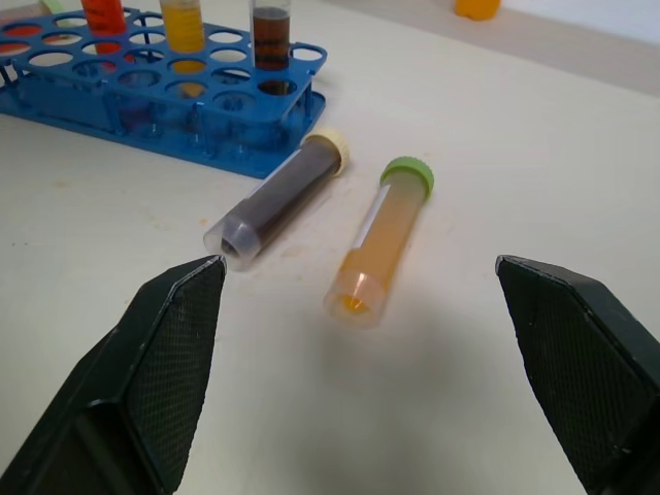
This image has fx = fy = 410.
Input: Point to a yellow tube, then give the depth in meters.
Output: (381, 240), 0.218 m
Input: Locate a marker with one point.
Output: Not in view
